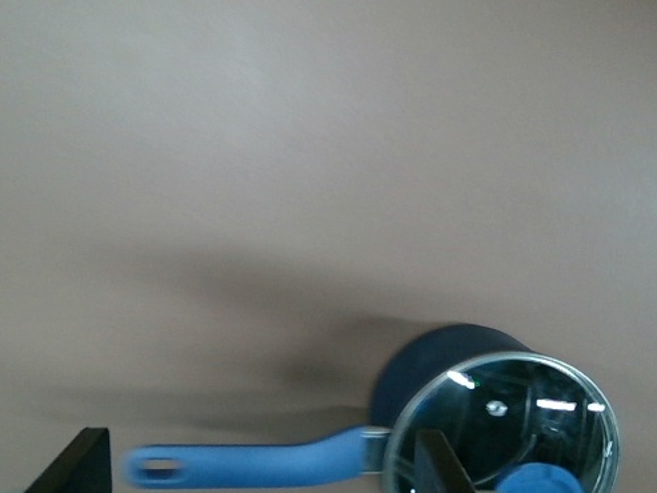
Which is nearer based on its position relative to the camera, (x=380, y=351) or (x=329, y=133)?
(x=329, y=133)

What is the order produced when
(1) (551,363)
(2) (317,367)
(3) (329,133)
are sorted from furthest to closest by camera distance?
(2) (317,367)
(3) (329,133)
(1) (551,363)

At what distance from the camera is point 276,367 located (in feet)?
1.425

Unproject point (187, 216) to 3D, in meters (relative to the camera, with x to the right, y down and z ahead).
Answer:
(-0.112, -0.024, 0.401)

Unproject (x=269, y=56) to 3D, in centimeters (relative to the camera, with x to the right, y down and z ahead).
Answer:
(-4.5, -14.3, 38.7)

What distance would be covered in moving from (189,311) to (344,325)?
0.421ft

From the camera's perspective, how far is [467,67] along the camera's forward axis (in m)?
0.408

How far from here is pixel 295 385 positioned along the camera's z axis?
0.440 meters

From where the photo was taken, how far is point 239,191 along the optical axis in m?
0.403

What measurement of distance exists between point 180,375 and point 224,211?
0.469ft

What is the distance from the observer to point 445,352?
0.401 metres

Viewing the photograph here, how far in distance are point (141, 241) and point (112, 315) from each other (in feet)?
0.216

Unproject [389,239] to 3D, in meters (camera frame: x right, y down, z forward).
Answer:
(0.049, -0.006, 0.426)

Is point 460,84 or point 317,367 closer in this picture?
point 460,84

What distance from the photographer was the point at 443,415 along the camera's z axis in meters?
0.376

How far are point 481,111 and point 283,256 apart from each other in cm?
19.6

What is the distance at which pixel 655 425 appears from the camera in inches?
19.27

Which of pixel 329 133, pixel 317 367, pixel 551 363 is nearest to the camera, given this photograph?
pixel 551 363

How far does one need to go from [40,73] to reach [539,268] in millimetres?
426

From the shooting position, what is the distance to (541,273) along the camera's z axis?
450 mm

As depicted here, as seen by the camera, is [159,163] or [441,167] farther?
[441,167]

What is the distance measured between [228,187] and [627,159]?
32.9cm

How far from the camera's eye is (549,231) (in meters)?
0.444
